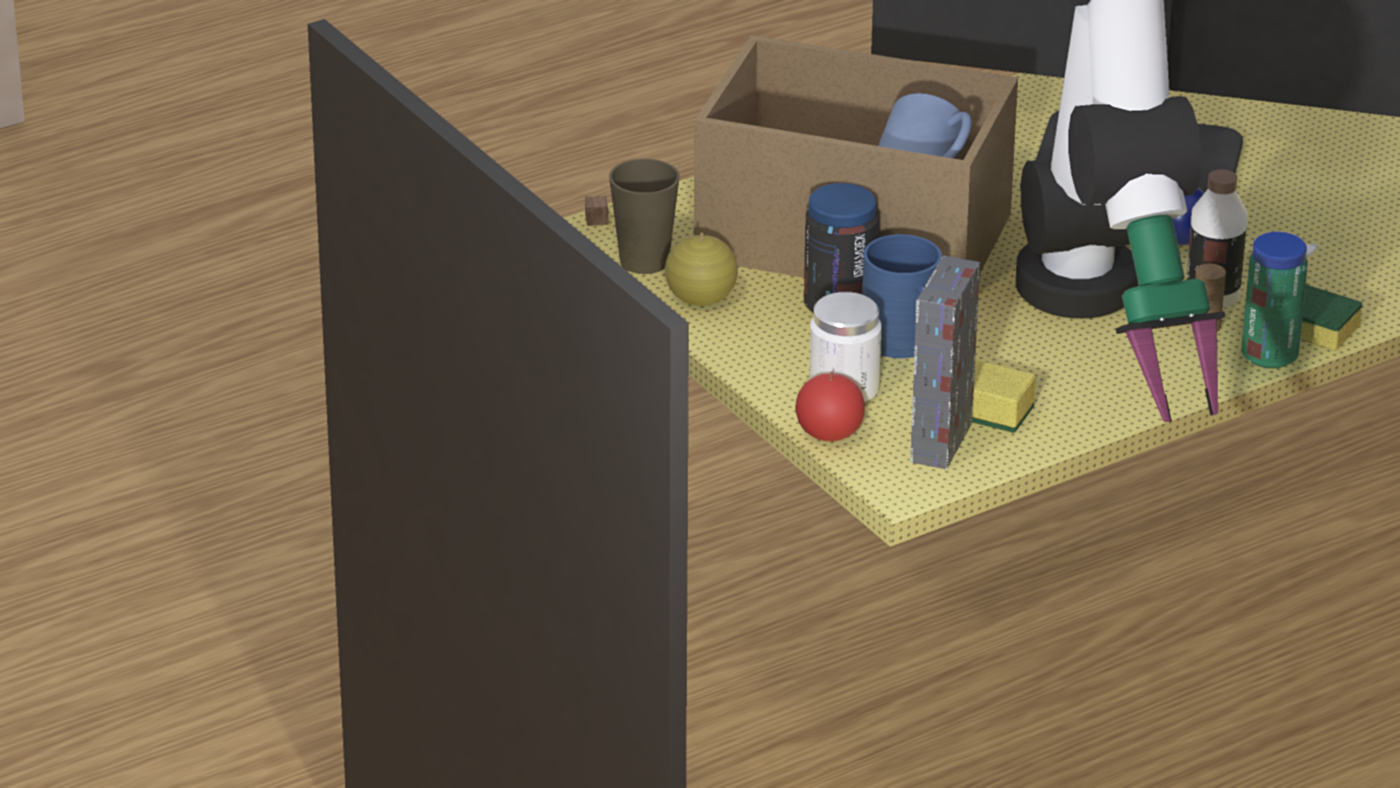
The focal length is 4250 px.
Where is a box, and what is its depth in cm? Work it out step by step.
Location: (944, 362)
Edge pixels: (939, 467), (949, 257)
Apparent size = sqrt((949 - 939)^2 + (467 - 257)^2) = 210 px
Real size: about 21.1 cm
Distance = focal length * real size / apparent size = 4250 * 21.1 / 210 = 427.0 cm
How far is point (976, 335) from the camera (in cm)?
423.9
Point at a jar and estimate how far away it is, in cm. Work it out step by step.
Location: (847, 340)
Edge pixels: (810, 345), (879, 347)
Apparent size = sqrt((879 - 810)^2 + (347 - 345)^2) = 69 px
Real size: about 7.0 cm
Distance = focal length * real size / apparent size = 4250 * 7.0 / 69 = 431.2 cm
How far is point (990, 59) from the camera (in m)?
4.717
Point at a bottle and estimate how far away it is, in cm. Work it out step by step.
Location: (1219, 232)
Edge pixels: (1190, 235), (1245, 240)
Apparent size = sqrt((1245 - 1190)^2 + (240 - 235)^2) = 55 px
Real size: about 5.8 cm
Distance = focal length * real size / apparent size = 4250 * 5.8 / 55 = 448.2 cm
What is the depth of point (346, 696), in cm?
478.9
